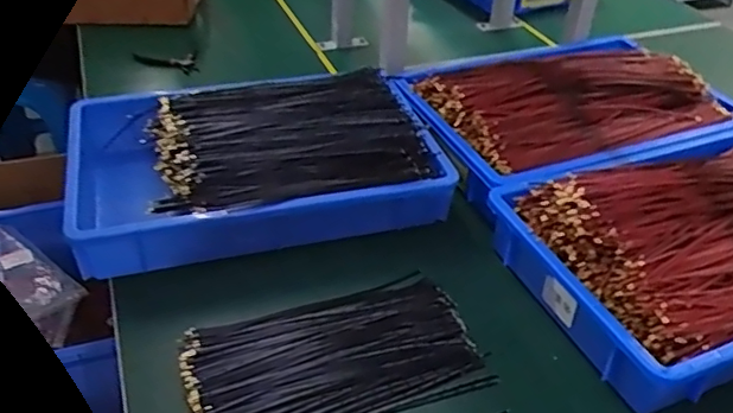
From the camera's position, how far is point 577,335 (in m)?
0.698

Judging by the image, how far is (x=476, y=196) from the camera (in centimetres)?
86.4

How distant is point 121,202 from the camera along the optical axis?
786 millimetres

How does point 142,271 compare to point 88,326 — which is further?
point 88,326

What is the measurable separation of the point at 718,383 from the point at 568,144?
0.330 metres

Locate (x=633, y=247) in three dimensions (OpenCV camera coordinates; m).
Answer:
(0.255, 0.039, 0.650)

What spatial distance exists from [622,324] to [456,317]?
0.156 metres

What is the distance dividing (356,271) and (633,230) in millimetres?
291

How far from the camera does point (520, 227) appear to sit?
2.496ft

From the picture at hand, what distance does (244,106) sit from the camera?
0.789 metres

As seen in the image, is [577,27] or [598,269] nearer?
[598,269]

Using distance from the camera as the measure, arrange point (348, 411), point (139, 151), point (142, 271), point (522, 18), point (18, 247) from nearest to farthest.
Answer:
1. point (348, 411)
2. point (142, 271)
3. point (139, 151)
4. point (18, 247)
5. point (522, 18)

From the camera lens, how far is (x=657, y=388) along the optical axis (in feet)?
1.977

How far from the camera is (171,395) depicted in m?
0.601

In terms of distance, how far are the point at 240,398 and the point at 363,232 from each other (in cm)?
25.3

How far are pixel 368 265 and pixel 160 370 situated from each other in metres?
0.252

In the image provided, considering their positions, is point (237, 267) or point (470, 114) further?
point (470, 114)

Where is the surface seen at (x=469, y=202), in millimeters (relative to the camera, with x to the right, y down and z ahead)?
(131, -5, 869)

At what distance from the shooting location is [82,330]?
45.84 inches

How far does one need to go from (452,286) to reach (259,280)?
0.212 metres

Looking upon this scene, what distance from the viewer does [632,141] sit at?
893 mm

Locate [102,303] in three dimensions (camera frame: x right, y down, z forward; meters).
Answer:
(-0.434, 0.159, 1.123)

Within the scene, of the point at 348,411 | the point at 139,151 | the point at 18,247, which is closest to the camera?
the point at 348,411
